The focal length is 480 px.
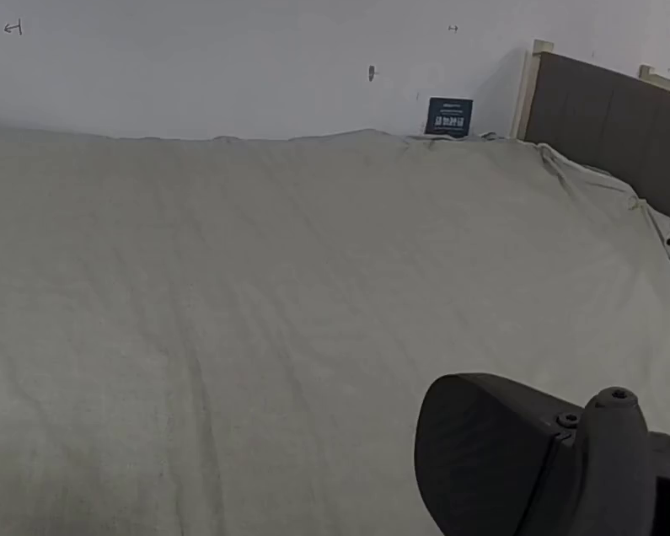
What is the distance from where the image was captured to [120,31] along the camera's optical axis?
0.971 meters

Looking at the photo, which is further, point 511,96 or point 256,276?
point 511,96

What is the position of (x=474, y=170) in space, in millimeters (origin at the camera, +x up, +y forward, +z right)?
(219, 1178, 356)

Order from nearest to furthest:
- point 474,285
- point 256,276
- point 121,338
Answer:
point 121,338 → point 256,276 → point 474,285

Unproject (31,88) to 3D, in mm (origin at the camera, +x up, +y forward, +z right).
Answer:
(431, 951, -740)

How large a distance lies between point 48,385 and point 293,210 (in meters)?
0.537

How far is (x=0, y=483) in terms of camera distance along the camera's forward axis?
0.309m

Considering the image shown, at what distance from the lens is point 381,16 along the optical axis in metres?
1.229

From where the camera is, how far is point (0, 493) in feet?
0.993

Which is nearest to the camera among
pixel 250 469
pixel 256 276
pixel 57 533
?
pixel 57 533

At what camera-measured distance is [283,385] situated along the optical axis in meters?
0.502

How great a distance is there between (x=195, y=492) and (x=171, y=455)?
4.3 cm

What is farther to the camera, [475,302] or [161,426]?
[475,302]

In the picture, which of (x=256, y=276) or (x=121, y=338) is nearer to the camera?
(x=121, y=338)

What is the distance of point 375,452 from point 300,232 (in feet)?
1.357

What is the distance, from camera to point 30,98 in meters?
0.962

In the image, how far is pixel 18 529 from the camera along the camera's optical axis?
28.8cm

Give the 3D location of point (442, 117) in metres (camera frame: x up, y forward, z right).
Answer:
(0.450, 1.486, 0.362)

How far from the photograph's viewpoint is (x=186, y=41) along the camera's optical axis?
105.3 centimetres

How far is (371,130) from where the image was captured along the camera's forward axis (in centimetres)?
139.8

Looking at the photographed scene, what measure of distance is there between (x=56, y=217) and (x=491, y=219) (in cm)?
80.0

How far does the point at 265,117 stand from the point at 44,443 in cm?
106.2

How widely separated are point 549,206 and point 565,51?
889 millimetres
